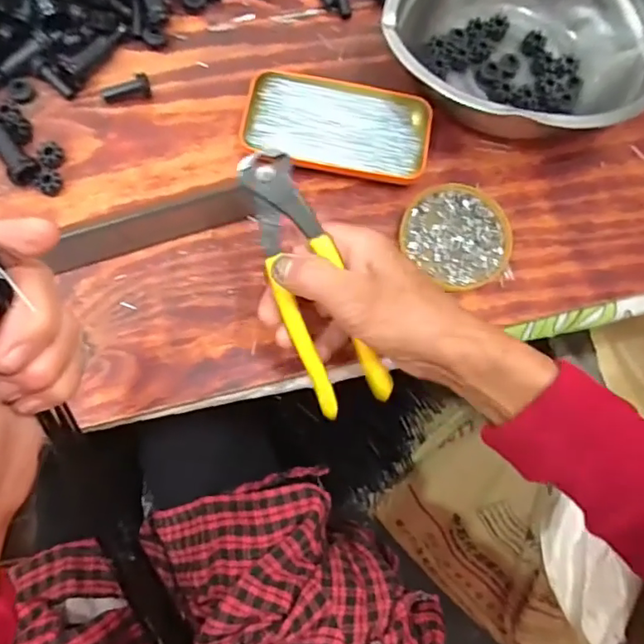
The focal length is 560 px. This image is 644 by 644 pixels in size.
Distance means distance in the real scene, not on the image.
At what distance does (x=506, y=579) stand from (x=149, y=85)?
3.104ft

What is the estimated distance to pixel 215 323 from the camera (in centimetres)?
40.8

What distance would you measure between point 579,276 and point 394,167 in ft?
0.55

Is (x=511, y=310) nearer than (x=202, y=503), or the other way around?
(x=511, y=310)

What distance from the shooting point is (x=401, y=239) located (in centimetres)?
43.9

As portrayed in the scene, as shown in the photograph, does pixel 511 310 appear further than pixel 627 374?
No

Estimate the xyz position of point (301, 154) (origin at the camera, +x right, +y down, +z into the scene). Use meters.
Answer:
(-0.017, -0.131, 0.441)

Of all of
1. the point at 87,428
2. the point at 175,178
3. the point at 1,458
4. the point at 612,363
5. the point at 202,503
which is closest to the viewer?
the point at 1,458

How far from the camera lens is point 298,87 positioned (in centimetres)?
45.6

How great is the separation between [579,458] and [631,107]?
10.98 inches

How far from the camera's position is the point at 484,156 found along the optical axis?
0.47 metres

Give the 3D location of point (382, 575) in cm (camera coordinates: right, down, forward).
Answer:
(5.3, 22.9, 50.8)

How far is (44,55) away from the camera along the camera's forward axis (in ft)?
1.43

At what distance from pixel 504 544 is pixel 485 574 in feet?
0.29

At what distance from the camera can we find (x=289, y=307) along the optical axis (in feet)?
1.12

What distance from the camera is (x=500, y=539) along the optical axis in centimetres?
96.0

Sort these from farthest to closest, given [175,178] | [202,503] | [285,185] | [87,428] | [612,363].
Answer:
[612,363] → [202,503] → [175,178] → [87,428] → [285,185]

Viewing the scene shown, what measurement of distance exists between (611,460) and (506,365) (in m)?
0.07

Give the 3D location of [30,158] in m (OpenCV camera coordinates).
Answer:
(-0.219, -0.122, 0.409)

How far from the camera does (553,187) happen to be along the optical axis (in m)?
0.47

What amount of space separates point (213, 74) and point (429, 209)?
0.21m

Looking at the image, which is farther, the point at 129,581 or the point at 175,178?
the point at 175,178

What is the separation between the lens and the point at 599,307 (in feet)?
1.54
